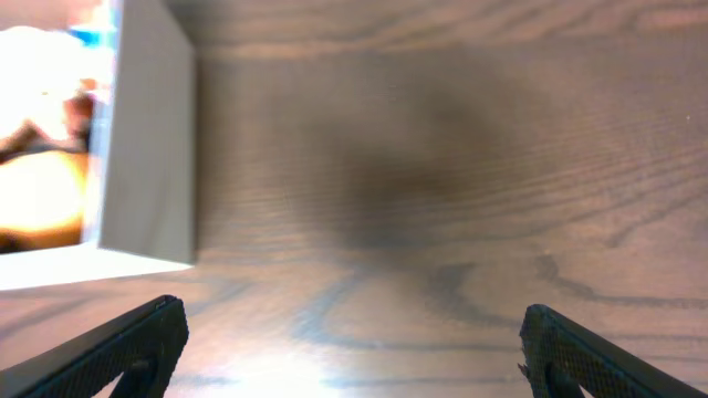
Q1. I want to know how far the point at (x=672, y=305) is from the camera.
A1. That's 24.2 cm.

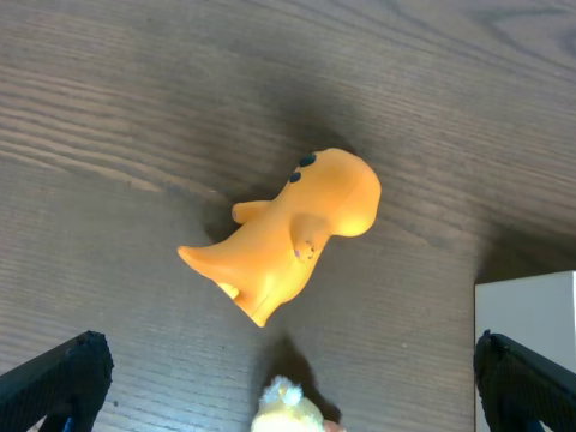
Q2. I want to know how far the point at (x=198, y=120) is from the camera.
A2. That's 32.9 cm.

